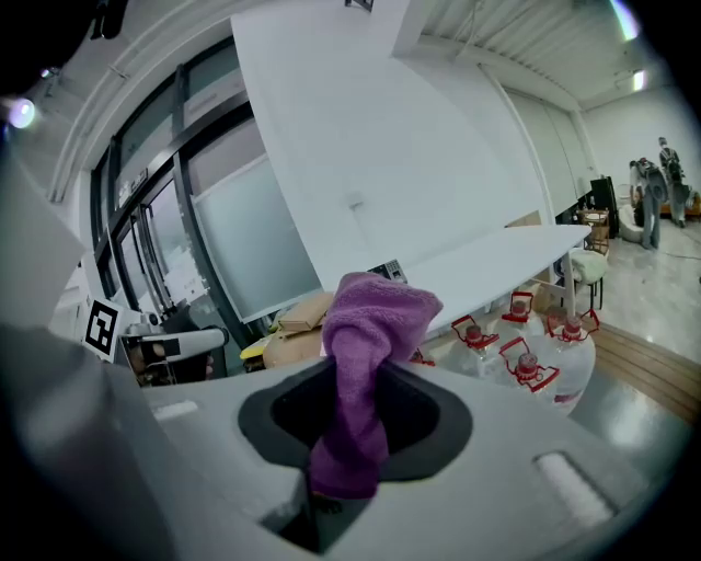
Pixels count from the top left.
### From this vantage point, how far off is the point at (219, 324), in feet?
about 4 feet

### Where in the image can you see the purple cloth?
(378, 313)

